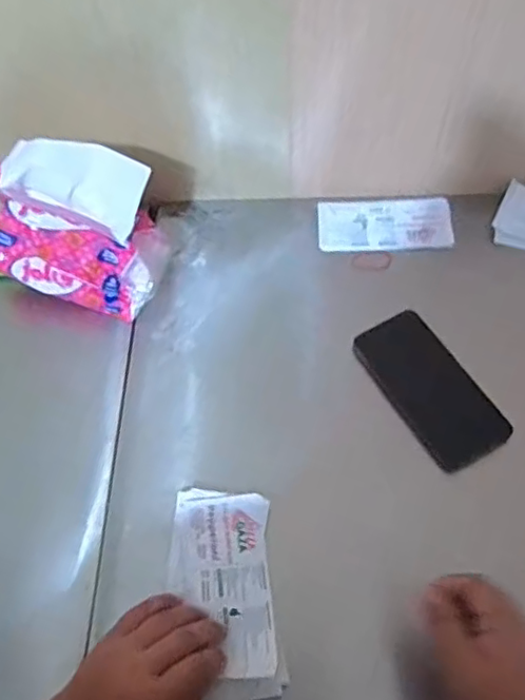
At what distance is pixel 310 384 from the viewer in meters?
0.652

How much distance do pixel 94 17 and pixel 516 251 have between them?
49.0 cm

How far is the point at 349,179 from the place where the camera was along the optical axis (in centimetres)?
73.6

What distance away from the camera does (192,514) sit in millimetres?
552

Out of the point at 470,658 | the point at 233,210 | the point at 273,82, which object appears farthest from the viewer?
the point at 233,210

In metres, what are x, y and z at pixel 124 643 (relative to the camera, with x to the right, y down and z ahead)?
(-0.102, 0.219, 0.453)

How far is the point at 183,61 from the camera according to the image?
627mm

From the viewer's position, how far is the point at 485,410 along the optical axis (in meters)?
0.617

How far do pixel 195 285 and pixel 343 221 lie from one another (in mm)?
190

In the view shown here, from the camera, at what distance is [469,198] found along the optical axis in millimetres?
755

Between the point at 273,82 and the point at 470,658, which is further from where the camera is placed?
the point at 273,82

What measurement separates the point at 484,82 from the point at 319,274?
247mm

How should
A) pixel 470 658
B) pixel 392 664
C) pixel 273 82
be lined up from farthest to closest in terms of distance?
pixel 273 82 → pixel 392 664 → pixel 470 658

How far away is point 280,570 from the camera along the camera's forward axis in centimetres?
62.3

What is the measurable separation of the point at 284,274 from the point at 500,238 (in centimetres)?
24.7

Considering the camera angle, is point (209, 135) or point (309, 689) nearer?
point (309, 689)

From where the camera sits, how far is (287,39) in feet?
1.982

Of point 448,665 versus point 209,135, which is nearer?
point 448,665

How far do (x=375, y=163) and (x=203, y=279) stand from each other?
0.234 meters

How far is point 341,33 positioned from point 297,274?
24.0 centimetres

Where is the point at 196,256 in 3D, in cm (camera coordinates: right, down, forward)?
(-7.7, -10.8, 72.8)

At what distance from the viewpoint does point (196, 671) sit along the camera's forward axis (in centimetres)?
45.0

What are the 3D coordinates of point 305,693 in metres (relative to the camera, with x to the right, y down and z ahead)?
(0.041, 0.328, 0.581)
